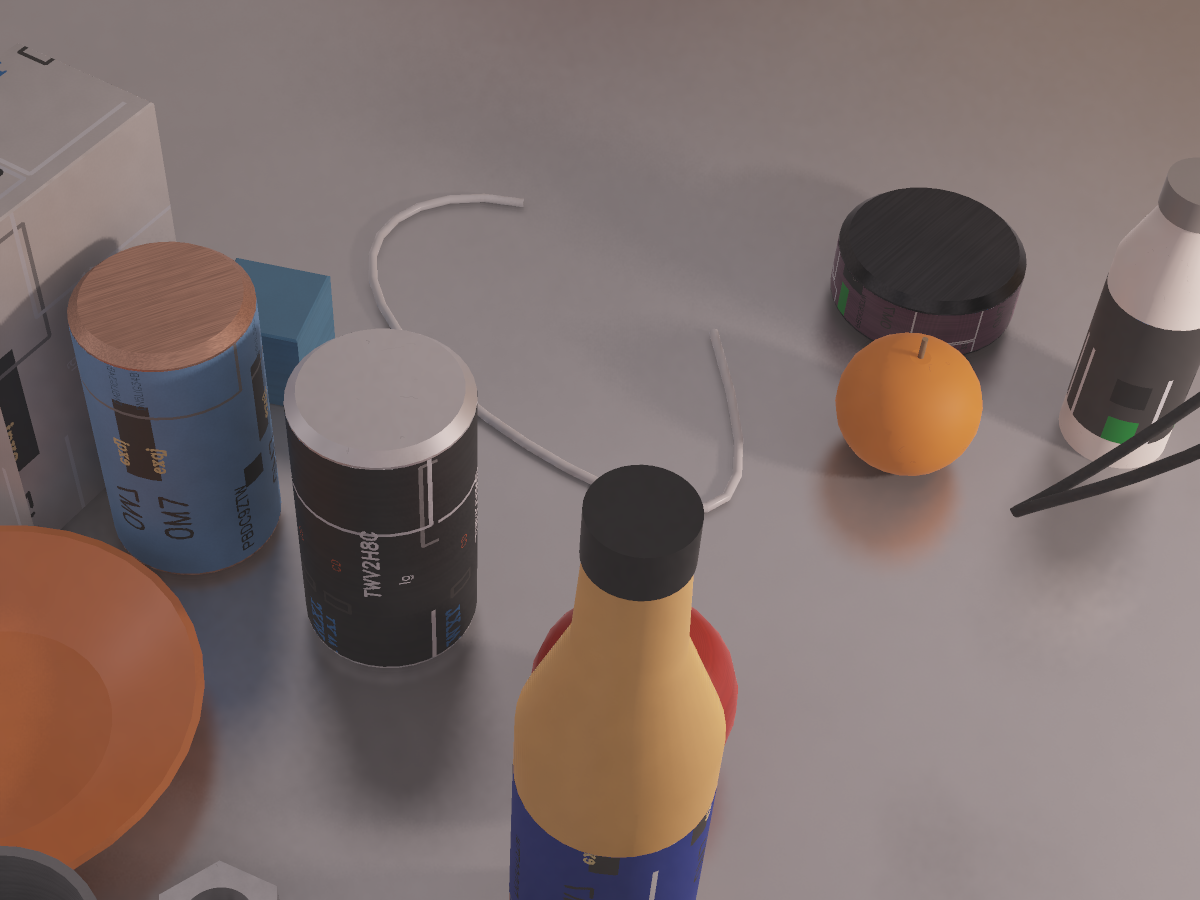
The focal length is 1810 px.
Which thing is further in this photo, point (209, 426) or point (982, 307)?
point (982, 307)

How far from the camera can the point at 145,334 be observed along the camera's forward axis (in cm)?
62.8

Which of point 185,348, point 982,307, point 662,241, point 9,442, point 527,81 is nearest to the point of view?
point 185,348

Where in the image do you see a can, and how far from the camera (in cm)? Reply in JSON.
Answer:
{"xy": [178, 404], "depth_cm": 63.7}

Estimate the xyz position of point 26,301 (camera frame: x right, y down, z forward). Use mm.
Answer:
(-204, -53, 643)

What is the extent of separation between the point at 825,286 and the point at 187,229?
0.30 m

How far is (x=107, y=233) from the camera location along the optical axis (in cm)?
66.8

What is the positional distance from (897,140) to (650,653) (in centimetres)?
52.2

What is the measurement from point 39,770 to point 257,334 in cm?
17.4

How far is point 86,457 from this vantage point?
0.72m

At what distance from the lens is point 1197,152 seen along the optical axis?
3.040ft

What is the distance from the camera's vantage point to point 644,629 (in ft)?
1.49

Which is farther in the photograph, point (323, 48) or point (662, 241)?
point (323, 48)

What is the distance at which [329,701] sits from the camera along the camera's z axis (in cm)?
67.6

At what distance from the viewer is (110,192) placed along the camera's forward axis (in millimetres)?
660

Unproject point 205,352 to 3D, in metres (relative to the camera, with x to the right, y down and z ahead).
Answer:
(-0.137, -0.034, 0.627)

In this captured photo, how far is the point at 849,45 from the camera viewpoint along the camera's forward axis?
974 mm

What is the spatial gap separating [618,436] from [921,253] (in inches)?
6.42
